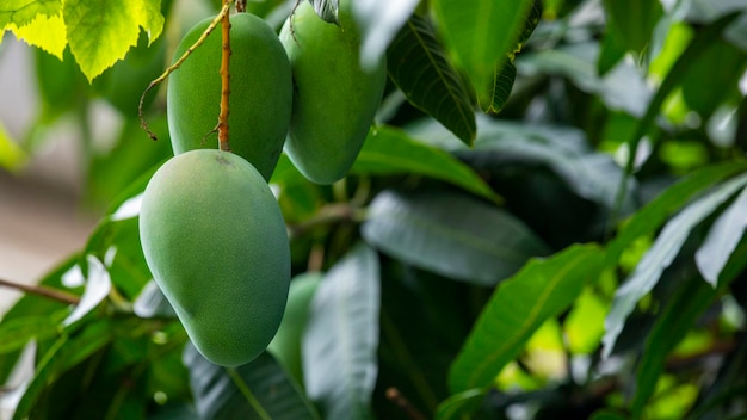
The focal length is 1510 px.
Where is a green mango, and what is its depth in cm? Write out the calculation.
Position in the image: (217, 252)
Edges: (191, 152), (246, 362)
Apparent size = √((246 - 191)² + (362 - 152)²) = 217 px
Physical size ≈ 12.2 cm
Distance from the camera = focal length × physical size / apparent size = 1510 × 12.2 / 217 = 84.9 cm
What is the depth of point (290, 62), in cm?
93.9
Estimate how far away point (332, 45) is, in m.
0.923
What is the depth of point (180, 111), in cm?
91.8
